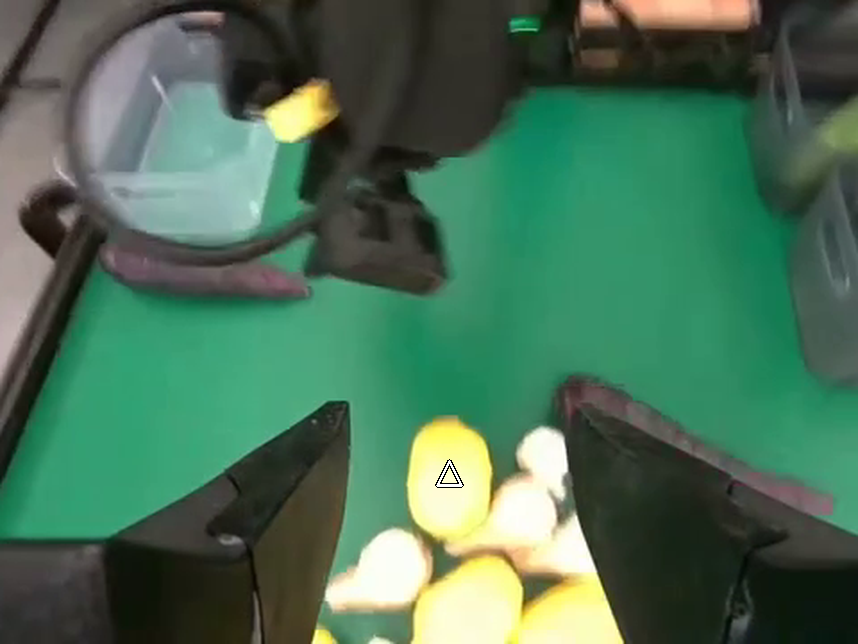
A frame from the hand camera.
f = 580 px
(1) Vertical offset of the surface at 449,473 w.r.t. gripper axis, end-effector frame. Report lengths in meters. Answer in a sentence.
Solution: In the tool frame, the up-or-down offset from the tool line to the surface at 449,473 is 0.141 meters down.
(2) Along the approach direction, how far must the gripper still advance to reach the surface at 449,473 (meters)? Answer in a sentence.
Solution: Looking down the gripper's axis, the fingertips are behind the surface at 449,473 by 0.194 meters.
